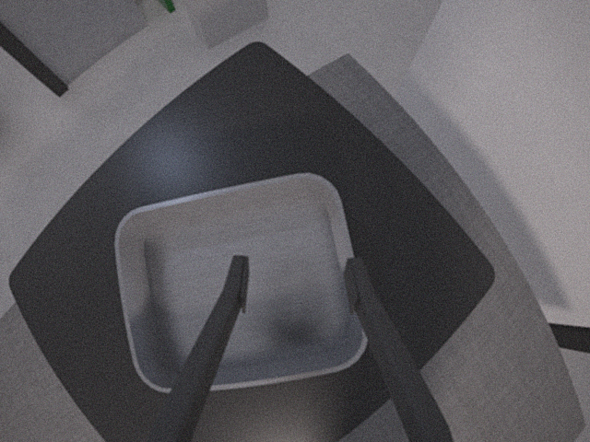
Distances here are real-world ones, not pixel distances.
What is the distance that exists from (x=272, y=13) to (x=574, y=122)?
1627 millimetres

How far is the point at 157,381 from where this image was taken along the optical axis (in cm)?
23.9

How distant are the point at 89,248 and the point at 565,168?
717mm

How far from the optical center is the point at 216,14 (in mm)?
1204

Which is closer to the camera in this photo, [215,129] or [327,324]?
[327,324]

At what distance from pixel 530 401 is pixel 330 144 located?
0.435 metres

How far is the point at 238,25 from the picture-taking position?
1360 millimetres

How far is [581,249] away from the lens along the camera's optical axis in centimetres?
40.9

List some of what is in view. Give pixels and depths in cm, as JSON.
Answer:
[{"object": "bin", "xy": [283, 284], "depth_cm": 30.3}]

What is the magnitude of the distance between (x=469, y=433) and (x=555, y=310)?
1.711 ft

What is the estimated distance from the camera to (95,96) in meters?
1.360

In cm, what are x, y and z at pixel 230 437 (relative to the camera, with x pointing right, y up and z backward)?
(-6.9, -23.9, -27.4)

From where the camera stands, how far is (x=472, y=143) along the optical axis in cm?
56.1

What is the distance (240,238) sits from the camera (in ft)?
1.022

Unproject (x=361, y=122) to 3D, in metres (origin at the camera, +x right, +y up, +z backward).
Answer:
(0.079, 0.116, -0.342)

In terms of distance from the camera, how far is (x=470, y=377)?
0.288 m
